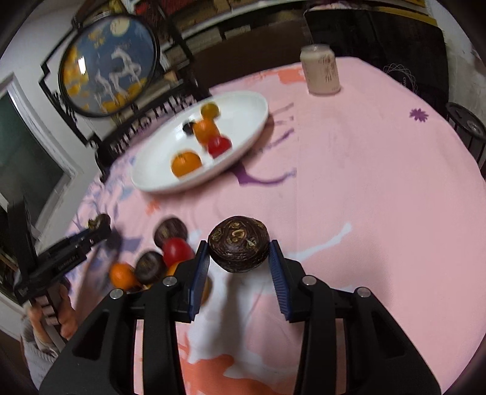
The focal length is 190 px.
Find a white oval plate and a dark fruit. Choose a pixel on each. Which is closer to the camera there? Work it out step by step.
White oval plate: pixel (243, 110), depth ~ 31.1 cm
Dark fruit: pixel (238, 243), depth ~ 11.2 cm
Depths: 11.2 < 31.1
Closer to the camera: dark fruit
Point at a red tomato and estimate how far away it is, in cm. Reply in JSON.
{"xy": [176, 250], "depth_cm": 16.2}
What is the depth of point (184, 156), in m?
0.22
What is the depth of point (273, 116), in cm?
28.1
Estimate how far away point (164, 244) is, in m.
0.17
